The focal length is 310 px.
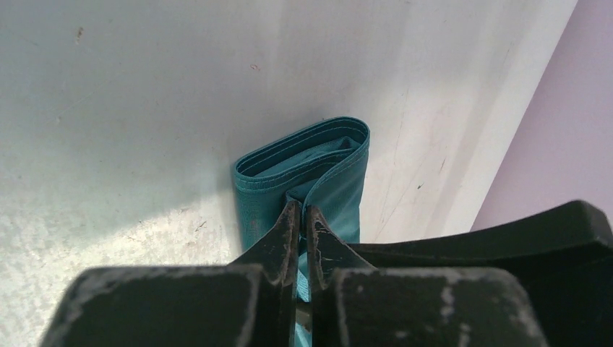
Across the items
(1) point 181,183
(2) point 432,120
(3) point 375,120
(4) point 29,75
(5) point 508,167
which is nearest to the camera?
(4) point 29,75

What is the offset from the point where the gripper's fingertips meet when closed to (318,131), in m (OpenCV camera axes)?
(0.007, -0.040, 0.013)

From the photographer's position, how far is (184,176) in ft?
0.408

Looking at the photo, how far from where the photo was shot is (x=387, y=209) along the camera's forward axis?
0.288m

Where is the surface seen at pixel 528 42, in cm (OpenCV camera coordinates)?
(27.3, -16.5, 38.2)

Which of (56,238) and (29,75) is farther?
(56,238)

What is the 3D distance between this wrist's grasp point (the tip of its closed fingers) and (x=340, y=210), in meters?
0.035

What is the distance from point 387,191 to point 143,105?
21.3cm

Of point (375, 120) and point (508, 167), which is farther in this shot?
point (508, 167)

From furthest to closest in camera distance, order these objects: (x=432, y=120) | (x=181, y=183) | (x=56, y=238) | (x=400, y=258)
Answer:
(x=432, y=120)
(x=400, y=258)
(x=181, y=183)
(x=56, y=238)

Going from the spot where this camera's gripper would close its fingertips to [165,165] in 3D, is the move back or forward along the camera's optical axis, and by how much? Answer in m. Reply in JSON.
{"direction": "back", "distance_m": 0.033}

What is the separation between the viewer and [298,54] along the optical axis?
139 millimetres

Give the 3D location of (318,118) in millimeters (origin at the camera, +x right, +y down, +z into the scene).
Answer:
(6, -30, 166)

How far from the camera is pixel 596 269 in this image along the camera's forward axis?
10.6cm

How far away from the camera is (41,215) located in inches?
3.73

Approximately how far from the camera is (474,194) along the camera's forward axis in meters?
0.539

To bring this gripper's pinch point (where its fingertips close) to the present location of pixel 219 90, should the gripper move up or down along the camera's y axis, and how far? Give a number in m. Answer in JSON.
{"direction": "up", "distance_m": 0.050}

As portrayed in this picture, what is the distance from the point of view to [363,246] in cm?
16.3

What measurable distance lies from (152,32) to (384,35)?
0.127 meters

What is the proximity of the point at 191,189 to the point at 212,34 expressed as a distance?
61mm

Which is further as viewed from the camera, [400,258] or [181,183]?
[400,258]

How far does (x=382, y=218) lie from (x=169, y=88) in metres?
0.227

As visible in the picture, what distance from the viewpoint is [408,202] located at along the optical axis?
0.320 metres

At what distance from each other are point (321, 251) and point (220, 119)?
69 mm

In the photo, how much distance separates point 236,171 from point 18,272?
7.8 cm

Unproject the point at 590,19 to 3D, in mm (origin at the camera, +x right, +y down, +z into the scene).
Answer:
(443, -243, 484)

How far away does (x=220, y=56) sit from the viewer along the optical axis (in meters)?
0.113
